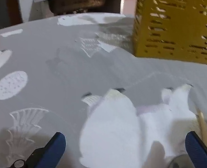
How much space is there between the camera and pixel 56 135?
0.103 meters

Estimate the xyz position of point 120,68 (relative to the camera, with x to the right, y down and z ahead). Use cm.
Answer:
(2.5, -2.3, 21.3)

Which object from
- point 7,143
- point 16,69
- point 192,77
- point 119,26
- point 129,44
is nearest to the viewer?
point 7,143

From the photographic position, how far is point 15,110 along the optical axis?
15.9 cm

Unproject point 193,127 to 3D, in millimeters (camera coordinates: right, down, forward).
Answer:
(100, 49, 136)

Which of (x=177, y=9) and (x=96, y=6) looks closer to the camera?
(x=177, y=9)

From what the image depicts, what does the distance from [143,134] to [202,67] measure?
0.588ft

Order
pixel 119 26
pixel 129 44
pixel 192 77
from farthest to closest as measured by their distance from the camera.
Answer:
pixel 119 26
pixel 129 44
pixel 192 77

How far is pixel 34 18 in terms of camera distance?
1.276m

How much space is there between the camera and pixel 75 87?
186 mm

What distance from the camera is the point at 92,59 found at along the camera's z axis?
0.227 metres

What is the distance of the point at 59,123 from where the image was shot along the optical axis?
0.149 metres

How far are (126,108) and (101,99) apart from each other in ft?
0.105

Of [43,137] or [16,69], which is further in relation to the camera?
[16,69]

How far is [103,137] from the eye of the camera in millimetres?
137

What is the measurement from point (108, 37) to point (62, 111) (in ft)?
0.578

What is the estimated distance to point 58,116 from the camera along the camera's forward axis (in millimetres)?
155

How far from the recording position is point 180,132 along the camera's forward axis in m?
0.134

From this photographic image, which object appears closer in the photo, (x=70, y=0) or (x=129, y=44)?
(x=129, y=44)

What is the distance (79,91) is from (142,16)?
0.135 metres

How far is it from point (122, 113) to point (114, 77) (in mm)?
60

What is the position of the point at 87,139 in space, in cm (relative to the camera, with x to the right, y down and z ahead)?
(-1.6, 5.4, 13.5)

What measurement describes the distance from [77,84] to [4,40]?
0.916ft
